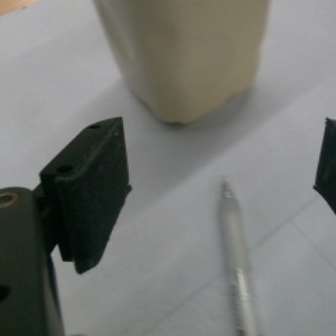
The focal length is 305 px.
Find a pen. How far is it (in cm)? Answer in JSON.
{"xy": [235, 258], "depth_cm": 16.0}
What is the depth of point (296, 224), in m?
0.170
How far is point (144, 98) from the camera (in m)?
0.199
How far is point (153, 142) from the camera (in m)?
0.201
